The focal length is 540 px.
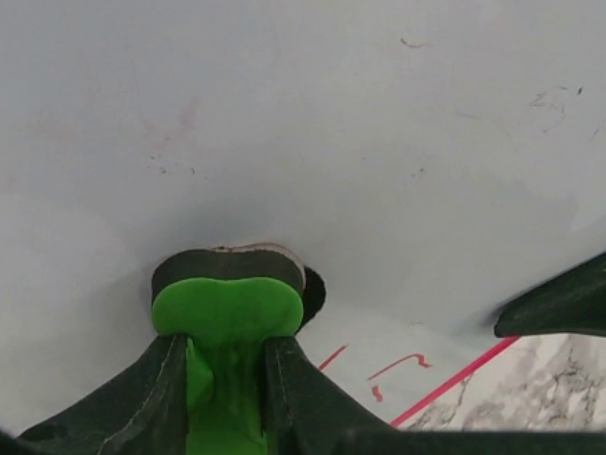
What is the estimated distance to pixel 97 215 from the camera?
108 mm

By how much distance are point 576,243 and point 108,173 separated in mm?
137

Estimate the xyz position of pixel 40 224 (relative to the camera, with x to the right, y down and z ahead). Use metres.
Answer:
(-0.053, -0.001, 0.105)

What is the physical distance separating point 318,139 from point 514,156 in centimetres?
4.9

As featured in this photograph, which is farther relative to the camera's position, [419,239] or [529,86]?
[419,239]

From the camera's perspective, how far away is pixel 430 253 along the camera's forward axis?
145 millimetres

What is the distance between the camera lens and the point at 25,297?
11.5 cm

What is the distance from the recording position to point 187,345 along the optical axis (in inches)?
4.96

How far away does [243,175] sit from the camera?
0.110 meters

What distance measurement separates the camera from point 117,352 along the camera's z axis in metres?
0.136

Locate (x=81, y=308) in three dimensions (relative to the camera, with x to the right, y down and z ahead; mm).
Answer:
(-52, 19, 123)

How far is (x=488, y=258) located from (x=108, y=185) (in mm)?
107

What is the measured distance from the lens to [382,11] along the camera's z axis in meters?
0.096

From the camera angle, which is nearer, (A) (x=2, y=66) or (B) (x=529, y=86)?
(A) (x=2, y=66)

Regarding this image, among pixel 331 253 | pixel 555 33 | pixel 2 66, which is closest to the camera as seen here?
pixel 2 66

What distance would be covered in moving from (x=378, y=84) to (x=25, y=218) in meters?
0.074

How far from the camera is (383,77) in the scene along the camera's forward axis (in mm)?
104
